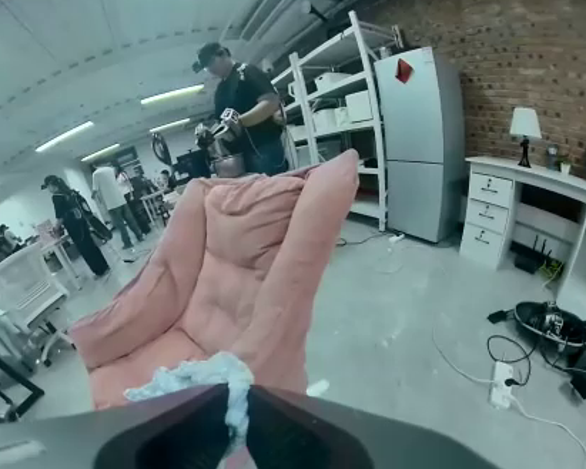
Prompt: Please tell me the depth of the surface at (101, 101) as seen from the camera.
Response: 284.1 centimetres

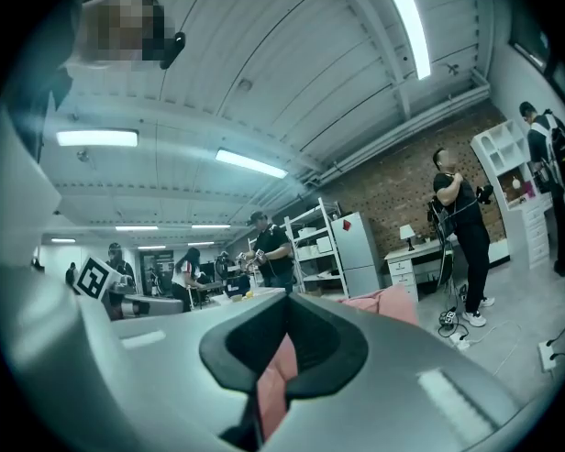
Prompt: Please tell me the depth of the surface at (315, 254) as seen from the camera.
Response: 254.5 centimetres

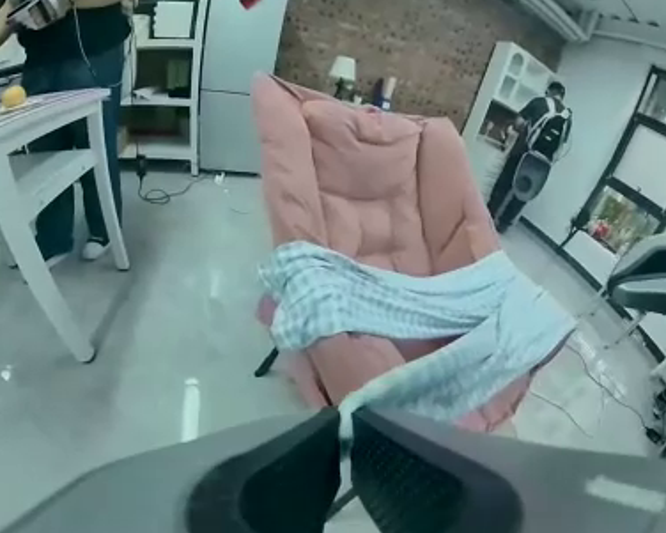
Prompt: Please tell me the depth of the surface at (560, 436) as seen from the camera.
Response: 85.6 centimetres

